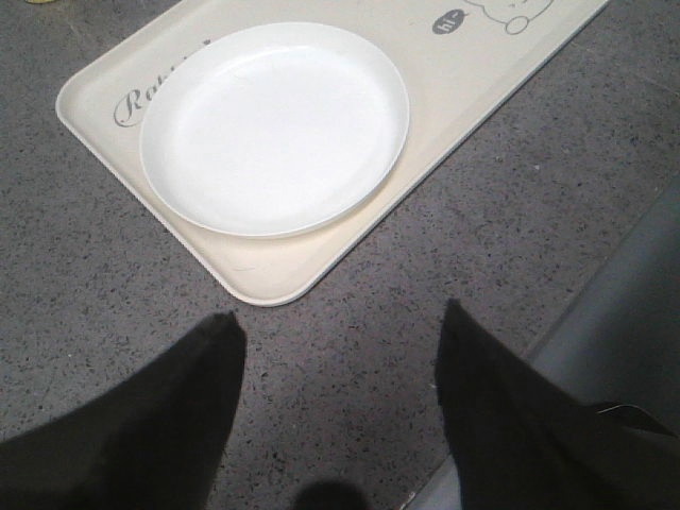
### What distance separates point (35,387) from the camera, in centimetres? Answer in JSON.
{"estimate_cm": 30.3}

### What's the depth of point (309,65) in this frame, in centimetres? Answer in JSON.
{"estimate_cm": 39.6}

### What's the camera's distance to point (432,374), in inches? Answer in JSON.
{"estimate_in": 10.9}

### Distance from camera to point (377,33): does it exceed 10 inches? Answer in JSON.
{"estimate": true}

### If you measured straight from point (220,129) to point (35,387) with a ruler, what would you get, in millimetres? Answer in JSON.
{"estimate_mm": 200}

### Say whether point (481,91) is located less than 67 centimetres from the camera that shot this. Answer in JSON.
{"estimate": true}

